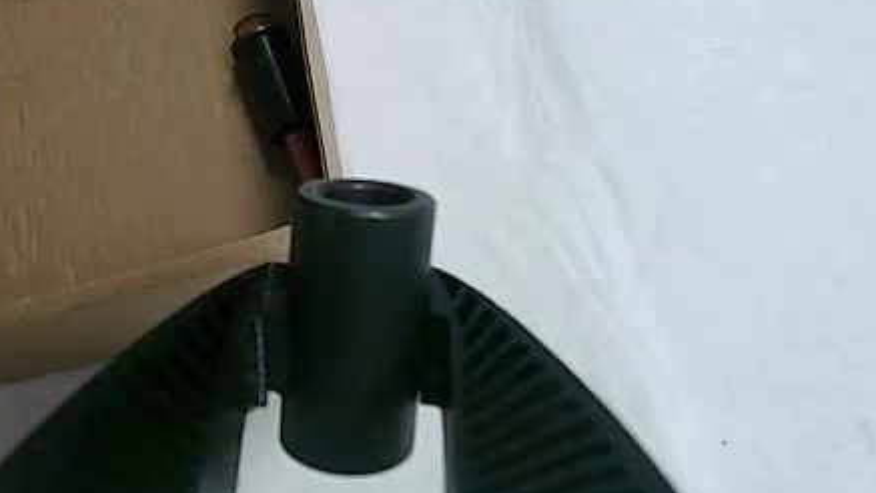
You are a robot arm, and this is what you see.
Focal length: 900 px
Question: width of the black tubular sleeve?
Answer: 19 mm

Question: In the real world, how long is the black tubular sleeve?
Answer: 44 mm

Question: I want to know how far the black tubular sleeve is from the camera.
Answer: 126 mm

